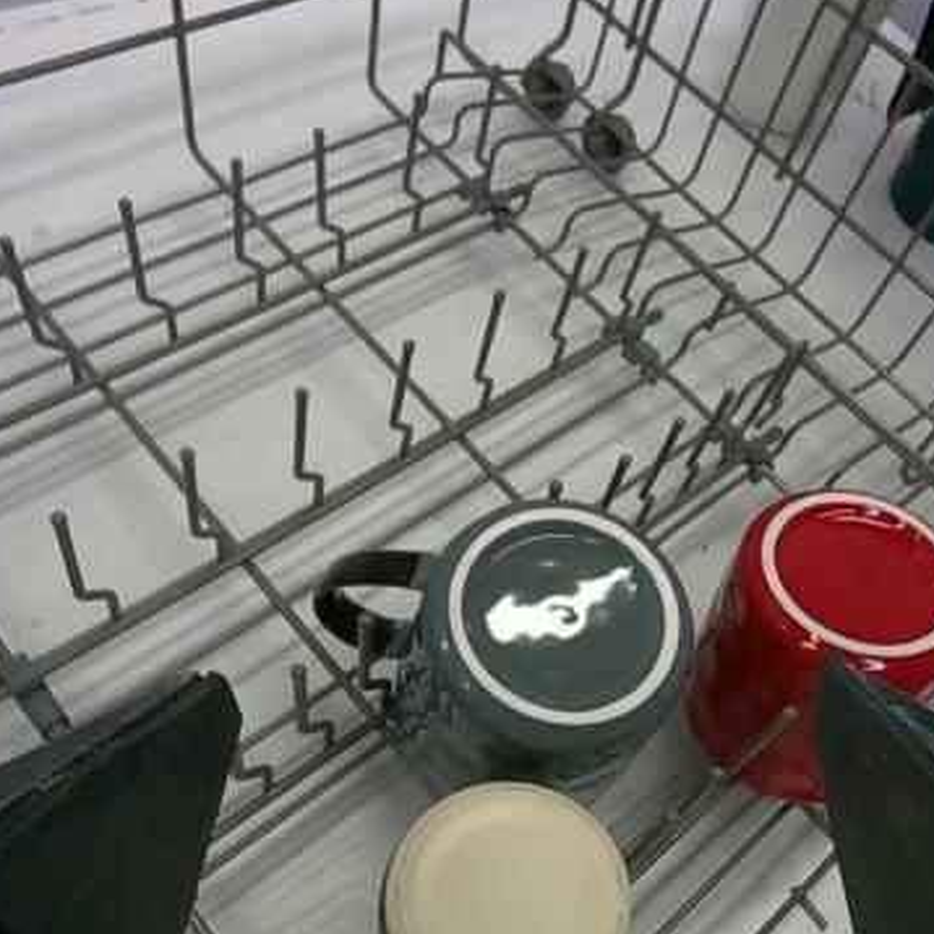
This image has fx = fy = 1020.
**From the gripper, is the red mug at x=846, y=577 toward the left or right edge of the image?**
Right

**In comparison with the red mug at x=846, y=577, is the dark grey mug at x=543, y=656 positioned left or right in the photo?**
Left

